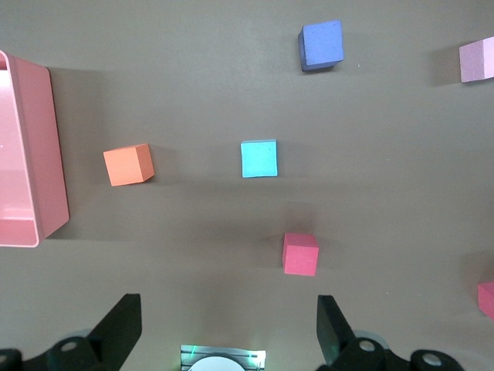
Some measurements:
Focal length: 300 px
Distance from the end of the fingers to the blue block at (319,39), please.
435 mm
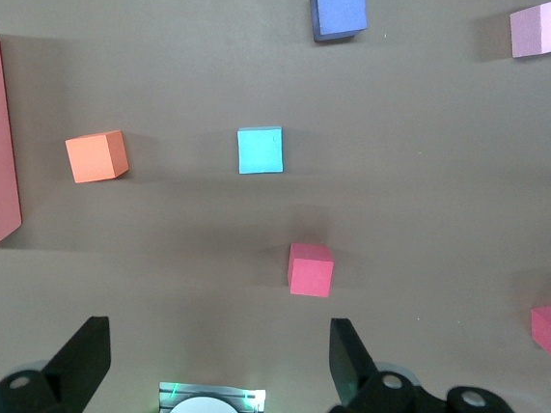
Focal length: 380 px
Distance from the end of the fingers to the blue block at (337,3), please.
434 mm
